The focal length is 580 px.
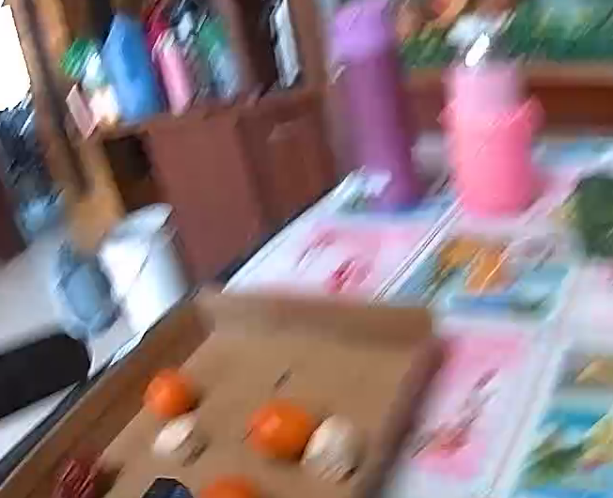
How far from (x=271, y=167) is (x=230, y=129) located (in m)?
0.17

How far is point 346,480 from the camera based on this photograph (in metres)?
0.29

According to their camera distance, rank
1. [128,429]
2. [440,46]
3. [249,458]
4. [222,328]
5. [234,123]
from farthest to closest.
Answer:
1. [234,123]
2. [440,46]
3. [222,328]
4. [128,429]
5. [249,458]

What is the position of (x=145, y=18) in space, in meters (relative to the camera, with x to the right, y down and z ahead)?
(-0.638, -0.889, 2.040)

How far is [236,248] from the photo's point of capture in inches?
72.34

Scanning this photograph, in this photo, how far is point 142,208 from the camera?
2.28 m

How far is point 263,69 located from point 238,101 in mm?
142

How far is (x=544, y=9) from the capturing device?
1258 mm

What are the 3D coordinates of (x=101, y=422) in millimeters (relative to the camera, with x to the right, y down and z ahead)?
(-144, 113, 366)

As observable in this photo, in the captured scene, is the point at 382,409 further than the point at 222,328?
No

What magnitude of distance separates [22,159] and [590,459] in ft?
15.45

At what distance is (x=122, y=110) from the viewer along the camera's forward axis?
190.9 centimetres

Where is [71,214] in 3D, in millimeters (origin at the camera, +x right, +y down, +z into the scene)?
(-1053, -175, 2437)

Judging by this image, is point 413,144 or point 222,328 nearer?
point 222,328

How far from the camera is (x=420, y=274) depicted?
468mm

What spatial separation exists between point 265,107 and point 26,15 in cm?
126.3

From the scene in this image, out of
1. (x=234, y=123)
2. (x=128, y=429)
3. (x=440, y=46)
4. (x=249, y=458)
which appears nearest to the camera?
(x=249, y=458)

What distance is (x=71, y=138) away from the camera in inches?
86.70

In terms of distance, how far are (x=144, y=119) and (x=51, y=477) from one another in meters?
1.64

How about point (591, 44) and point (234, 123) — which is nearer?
point (591, 44)

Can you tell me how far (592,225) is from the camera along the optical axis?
421mm

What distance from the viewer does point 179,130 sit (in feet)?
5.65

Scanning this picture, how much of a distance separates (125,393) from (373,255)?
0.824ft
